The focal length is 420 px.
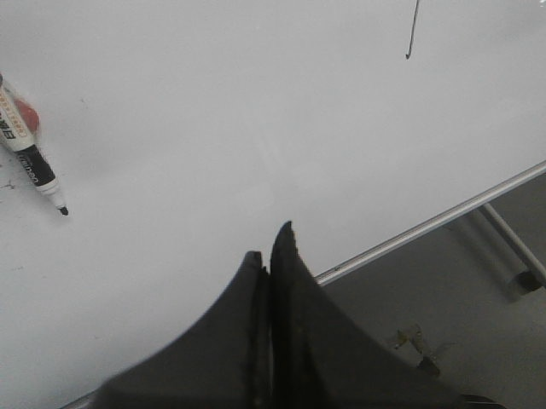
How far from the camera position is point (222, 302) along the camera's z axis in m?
0.093

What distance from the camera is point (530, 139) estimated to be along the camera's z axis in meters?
0.509

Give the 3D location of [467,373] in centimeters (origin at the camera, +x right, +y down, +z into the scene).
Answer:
(49.9, 48.4, 108.5)

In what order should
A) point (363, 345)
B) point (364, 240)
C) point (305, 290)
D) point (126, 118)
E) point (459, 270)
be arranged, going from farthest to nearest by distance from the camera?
point (459, 270)
point (364, 240)
point (126, 118)
point (305, 290)
point (363, 345)

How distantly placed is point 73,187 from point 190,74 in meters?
0.125

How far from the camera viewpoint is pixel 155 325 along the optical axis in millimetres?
407

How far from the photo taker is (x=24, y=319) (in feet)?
1.150

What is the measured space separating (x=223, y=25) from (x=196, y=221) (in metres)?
0.168

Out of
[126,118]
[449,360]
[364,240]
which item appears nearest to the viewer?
[126,118]

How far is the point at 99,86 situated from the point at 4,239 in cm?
13.8

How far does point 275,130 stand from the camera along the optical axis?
37.2 centimetres

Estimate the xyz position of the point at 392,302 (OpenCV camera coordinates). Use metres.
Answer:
(0.331, 0.327, 1.169)

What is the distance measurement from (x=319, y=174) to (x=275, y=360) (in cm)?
31.8

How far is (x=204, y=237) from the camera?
388 millimetres

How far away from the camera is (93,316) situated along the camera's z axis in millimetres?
376

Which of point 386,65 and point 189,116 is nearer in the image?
point 189,116

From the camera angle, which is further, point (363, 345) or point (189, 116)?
point (189, 116)

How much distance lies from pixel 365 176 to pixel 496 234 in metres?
1.033

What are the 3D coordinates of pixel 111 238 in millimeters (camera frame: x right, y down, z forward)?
(-136, 44, 352)

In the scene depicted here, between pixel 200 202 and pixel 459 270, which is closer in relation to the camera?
pixel 200 202

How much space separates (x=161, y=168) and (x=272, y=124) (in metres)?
0.102

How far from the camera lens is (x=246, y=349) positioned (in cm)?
7.0

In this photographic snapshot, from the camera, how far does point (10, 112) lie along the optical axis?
264mm
